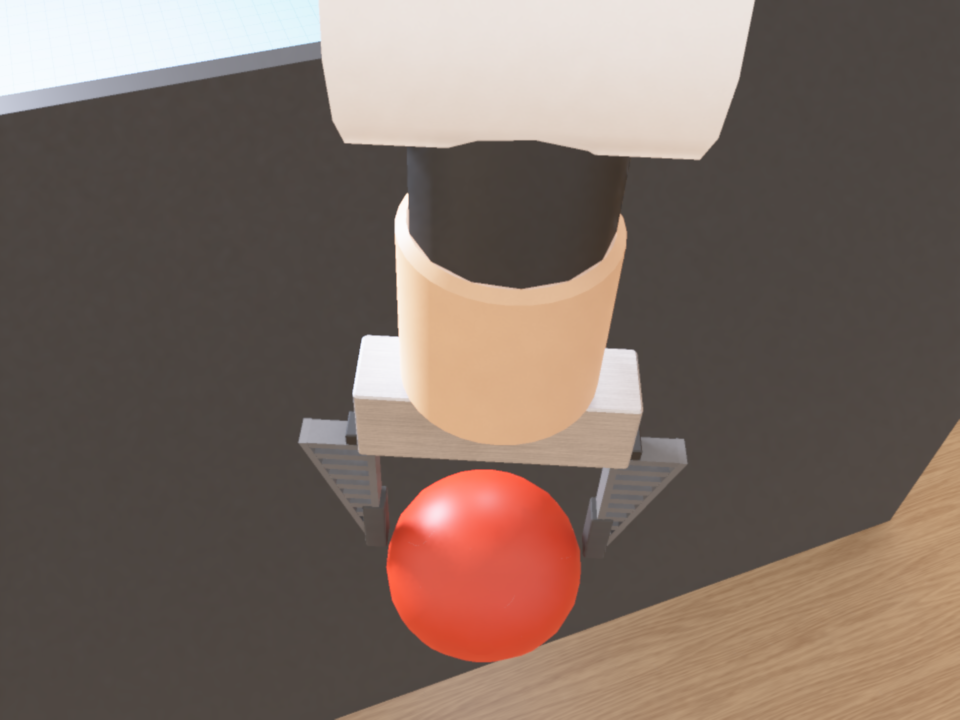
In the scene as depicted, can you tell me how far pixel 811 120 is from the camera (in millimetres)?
793

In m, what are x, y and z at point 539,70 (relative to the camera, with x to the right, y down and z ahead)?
(0.012, -0.059, 0.188)

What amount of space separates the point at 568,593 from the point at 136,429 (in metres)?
0.51

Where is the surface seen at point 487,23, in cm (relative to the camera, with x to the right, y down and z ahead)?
(0.1, -6.6, 18.3)

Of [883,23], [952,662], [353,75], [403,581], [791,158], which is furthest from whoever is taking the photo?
[952,662]

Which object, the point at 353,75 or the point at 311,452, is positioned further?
the point at 311,452

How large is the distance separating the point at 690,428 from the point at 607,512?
0.77 metres

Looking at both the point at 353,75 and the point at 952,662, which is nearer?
the point at 353,75

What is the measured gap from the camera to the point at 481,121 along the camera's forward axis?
0.663 feet

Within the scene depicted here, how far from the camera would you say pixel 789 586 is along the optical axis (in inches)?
60.08

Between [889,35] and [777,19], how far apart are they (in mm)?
121

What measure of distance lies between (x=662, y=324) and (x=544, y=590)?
0.60 metres

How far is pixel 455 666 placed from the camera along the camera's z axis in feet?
4.54

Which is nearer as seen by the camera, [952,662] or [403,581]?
[403,581]

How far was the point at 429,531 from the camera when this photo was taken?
369mm

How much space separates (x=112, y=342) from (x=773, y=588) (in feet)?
3.89

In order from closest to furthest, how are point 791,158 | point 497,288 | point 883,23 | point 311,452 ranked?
1. point 497,288
2. point 311,452
3. point 883,23
4. point 791,158

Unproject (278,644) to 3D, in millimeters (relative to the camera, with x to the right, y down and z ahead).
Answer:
(-245, 347, 1133)

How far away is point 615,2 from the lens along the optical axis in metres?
0.18

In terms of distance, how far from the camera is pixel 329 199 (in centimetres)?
66.9

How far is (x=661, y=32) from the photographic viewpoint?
0.601ft

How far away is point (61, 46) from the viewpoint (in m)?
0.89
